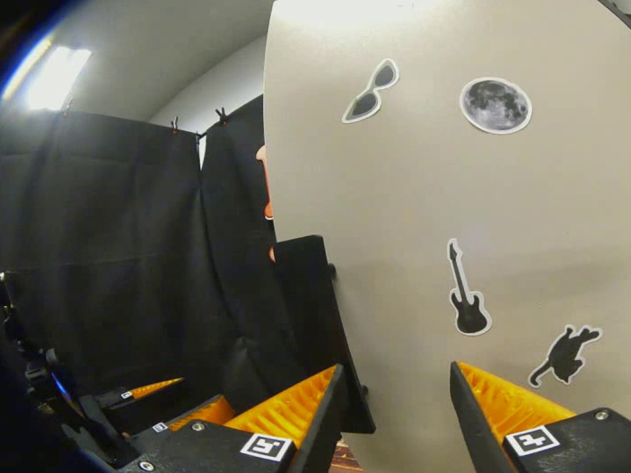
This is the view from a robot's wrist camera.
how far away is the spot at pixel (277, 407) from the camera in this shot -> 10.1 cm
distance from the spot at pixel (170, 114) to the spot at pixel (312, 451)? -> 217.8 cm
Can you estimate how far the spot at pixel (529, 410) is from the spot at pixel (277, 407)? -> 10.0 cm
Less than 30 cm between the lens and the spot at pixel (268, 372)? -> no
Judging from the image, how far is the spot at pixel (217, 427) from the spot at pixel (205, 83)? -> 205.7 cm
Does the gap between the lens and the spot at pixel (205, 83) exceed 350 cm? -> no
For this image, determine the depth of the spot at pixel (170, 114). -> 167.4 cm
